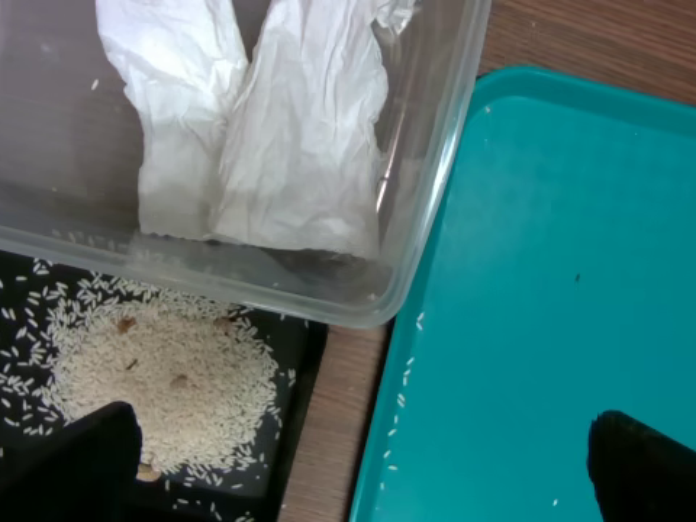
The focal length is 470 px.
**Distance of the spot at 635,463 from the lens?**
78 millimetres from the camera.

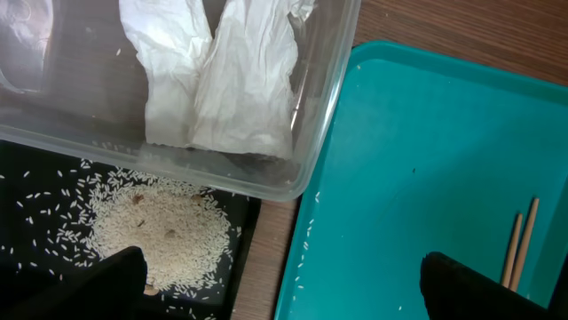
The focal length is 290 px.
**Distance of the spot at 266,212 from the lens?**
304 millimetres from the camera.

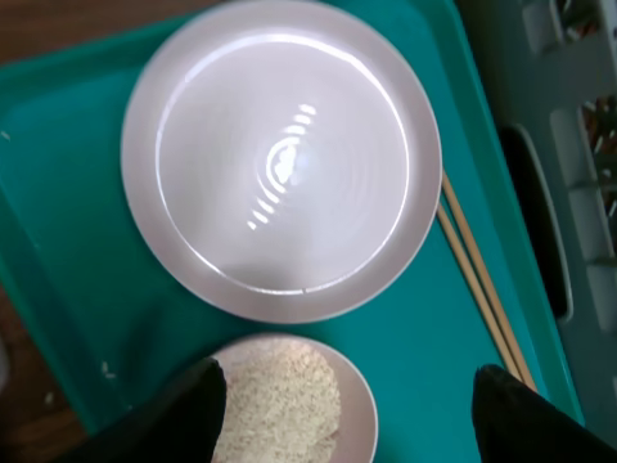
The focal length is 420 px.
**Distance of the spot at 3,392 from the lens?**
240 millimetres from the camera.

